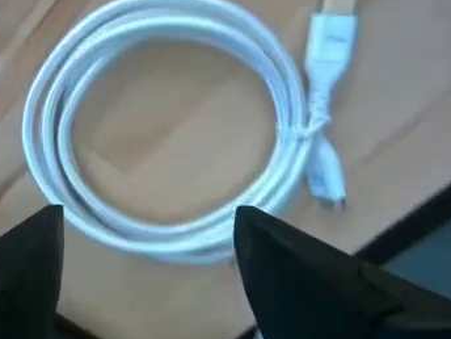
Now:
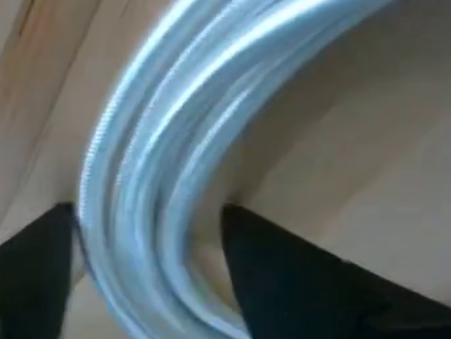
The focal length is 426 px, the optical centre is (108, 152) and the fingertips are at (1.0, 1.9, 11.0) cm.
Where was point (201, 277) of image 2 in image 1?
[80, 173]
